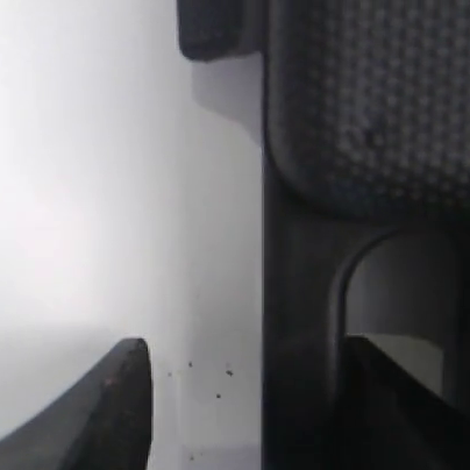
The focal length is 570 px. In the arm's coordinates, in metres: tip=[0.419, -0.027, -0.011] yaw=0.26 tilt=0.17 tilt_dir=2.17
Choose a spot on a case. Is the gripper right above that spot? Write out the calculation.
Case: pixel (426, 114)
Where the gripper would land: (248, 371)
Gap right in the image ~ 0.025 m
Gap up in the image ~ 0.058 m
Image right, in the arm's axes = (cos(yaw), sin(yaw)) = (cos(0.26), sin(0.26)) = (0.966, 0.257)
Image up, in the arm's axes = (-sin(yaw), cos(yaw)) = (-0.257, 0.966)
Move = gap right * image right + gap up * image up = 0.025 * (0.966, 0.257) + 0.058 * (-0.257, 0.966) = (0.009, 0.062) m
Target = tip + move = (0.419, -0.027) + (0.009, 0.062) = (0.428, 0.035) m
Length of the move = sqrt(0.009**2 + 0.062**2) = 0.063 m
Lined up (within 0.02 m)? 0.063 >= 0.02, so no
